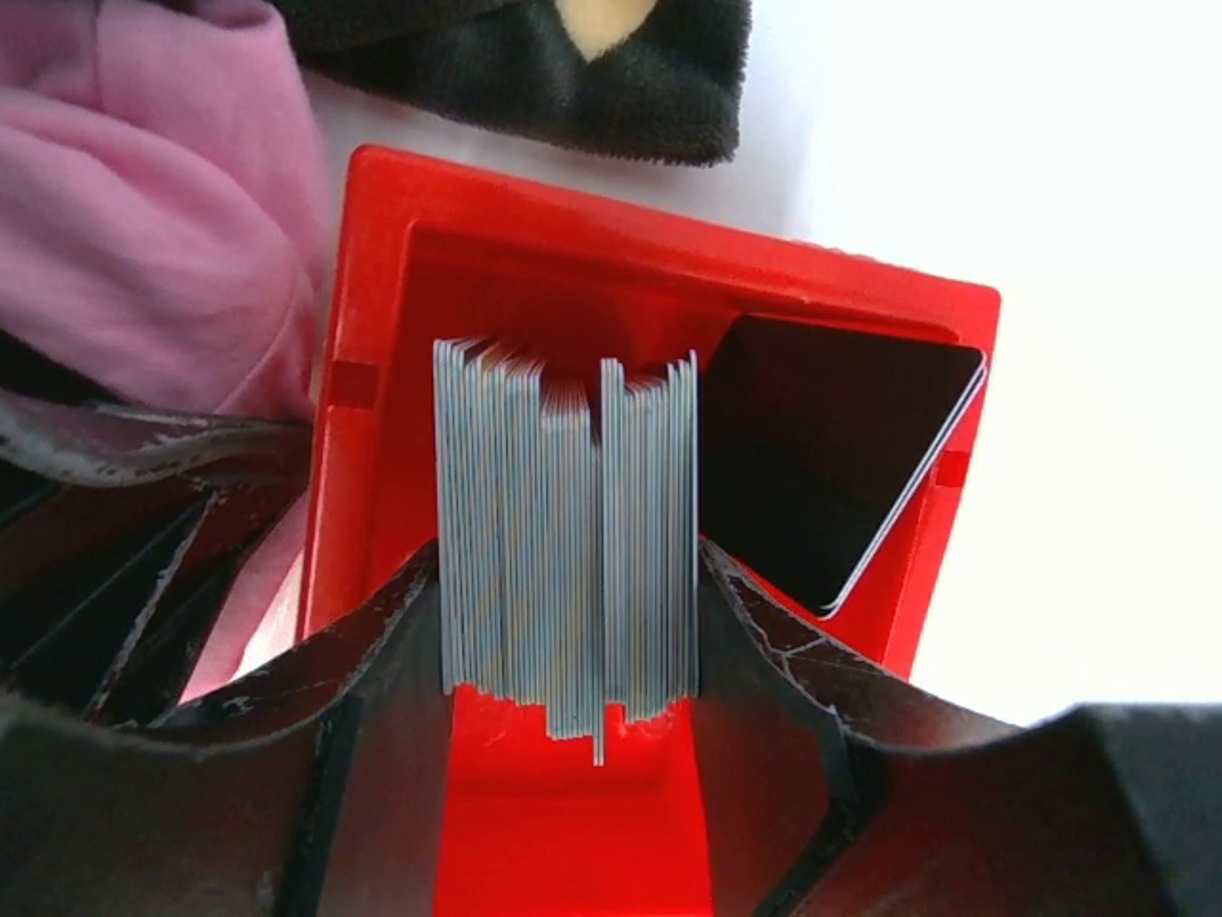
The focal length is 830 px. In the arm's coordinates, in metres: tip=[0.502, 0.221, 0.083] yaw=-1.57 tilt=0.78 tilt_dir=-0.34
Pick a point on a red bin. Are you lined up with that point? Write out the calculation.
Red bin: at (539, 220)
Going straight down, the gripper lands at: (571, 554)
Gap right in the image: about -0.008 m
Gap up in the image: about 0.057 m
Image right, in the arm's axes = (cos(yaw), sin(yaw)) = (cos(-1.57), sin(-1.57)) = (0.001, -1.000)
Image up, in the arm's axes = (-sin(yaw), cos(yaw)) = (1.000, 0.001)
Move = gap right * image right + gap up * image up = -0.008 * (0.001, -1.000) + 0.057 * (1.000, 0.001) = (0.057, 0.008) m
New position = tip + move = (0.502, 0.221) + (0.057, 0.008) = (0.559, 0.229) m
Length of the move = sqrt(0.057^2 + 0.008^2) = 0.058 m
Lined up (within 0.02 m)? 0.058 >= 0.02, so no
